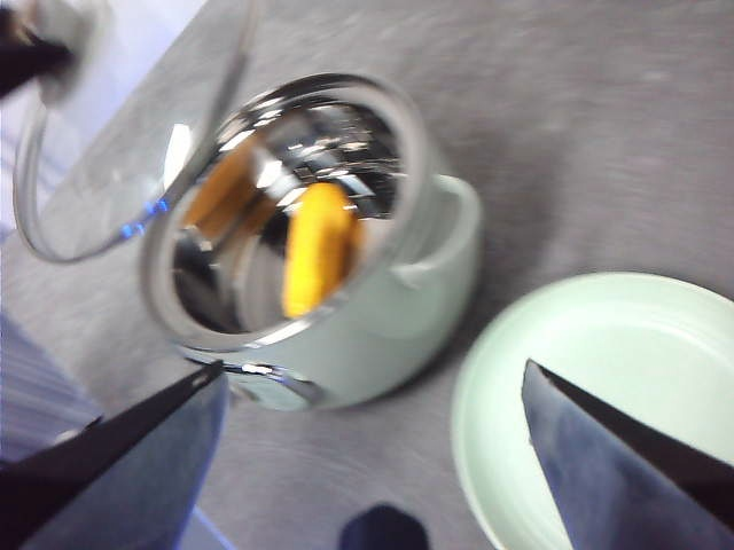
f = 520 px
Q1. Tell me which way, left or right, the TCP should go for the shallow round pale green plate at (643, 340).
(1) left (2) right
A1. (2) right

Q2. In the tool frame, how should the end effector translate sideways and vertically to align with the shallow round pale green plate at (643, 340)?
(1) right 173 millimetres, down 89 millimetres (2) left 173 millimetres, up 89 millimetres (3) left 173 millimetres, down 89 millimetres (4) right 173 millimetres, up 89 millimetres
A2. (1) right 173 millimetres, down 89 millimetres

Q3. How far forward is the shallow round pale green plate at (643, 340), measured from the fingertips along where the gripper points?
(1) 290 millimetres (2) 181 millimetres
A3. (2) 181 millimetres

